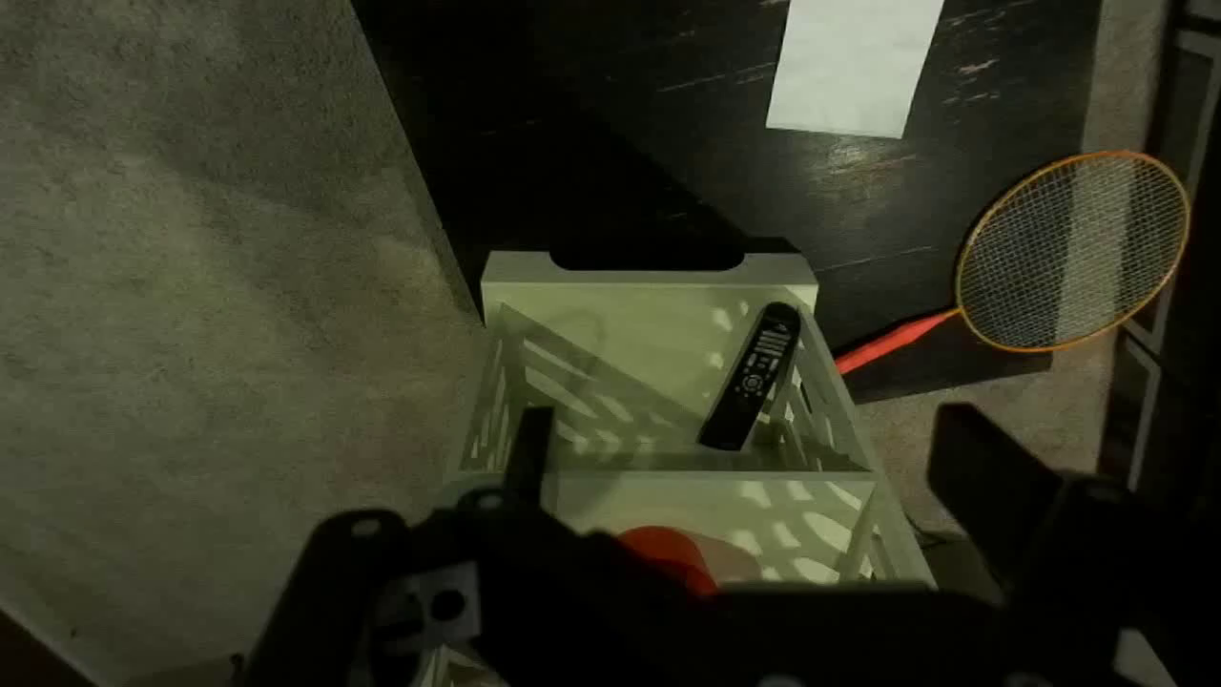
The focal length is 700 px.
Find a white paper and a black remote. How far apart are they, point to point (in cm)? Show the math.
White paper: pixel (854, 51), depth ≈ 79.8 cm
Black remote: pixel (765, 356), depth ≈ 88.2 cm
Offset across the image ≈ 35.9 cm
Depth offset = 88.2 − 79.8 = 8.4 cm
Distance = √(offset across the image² + depth offset²) = √(35.9² + 8.4²) = 36.9 cm
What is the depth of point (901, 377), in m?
1.071
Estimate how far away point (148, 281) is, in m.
1.457
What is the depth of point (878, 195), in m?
0.899
